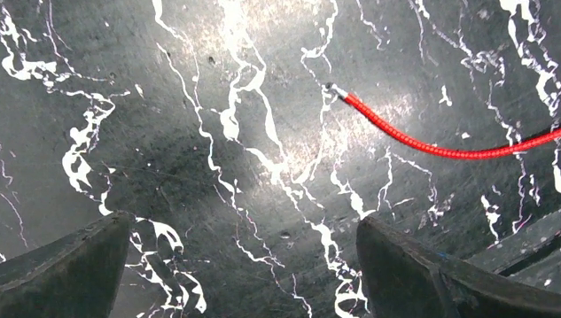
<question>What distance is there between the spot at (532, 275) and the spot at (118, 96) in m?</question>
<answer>0.366 meters</answer>
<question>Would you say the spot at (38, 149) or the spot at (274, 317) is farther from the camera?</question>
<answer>The spot at (274, 317)</answer>
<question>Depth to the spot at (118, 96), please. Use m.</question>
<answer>0.243 meters</answer>
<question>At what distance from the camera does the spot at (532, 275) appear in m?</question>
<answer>0.343 meters</answer>
